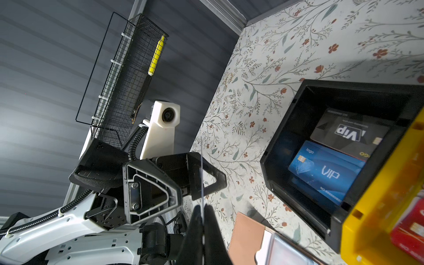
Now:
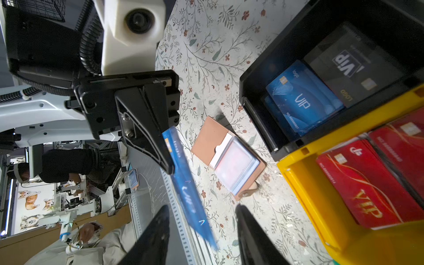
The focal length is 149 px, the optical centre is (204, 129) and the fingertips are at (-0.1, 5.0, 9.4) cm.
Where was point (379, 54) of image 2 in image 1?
[369, 120]
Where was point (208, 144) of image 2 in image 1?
[245, 251]
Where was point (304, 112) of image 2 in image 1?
[337, 182]
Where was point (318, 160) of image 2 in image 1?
[394, 240]
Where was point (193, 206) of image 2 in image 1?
out of view
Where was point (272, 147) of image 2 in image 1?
[323, 232]
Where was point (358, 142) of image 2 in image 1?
[422, 201]
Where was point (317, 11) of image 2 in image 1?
[300, 106]
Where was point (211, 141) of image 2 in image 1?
[248, 246]
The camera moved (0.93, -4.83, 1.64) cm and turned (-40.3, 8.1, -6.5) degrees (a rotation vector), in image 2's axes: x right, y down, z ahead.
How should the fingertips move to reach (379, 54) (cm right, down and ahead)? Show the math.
Same point in image 1: (369, 120)
Lens distortion: small, but non-square pixels can throw off triangulation
Depth by eye ≈ 16.2 cm
Right of the camera ≈ 19.2 cm
Down from the camera ≈ -7.7 cm
From the fingertips = (right, down, depth) - fingertips = (19.2, -7.7, 16.2) - (-0.1, 5.0, 9.4) = (19.3, -12.7, 6.8) cm
Between the fingers? no
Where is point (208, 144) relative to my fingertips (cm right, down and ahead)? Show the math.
Same point in image 1: (245, 251)
Lens distortion: small, but non-square pixels can throw off triangulation
Depth by eye ≈ 35.3 cm
Right of the camera ≈ 0.9 cm
Down from the camera ≈ 3.2 cm
From the fingertips = (right, down, depth) - fingertips = (0.9, 3.2, 35.3) - (-0.1, 5.0, 9.4) = (1.0, -1.8, 25.9) cm
Between the fingers? no
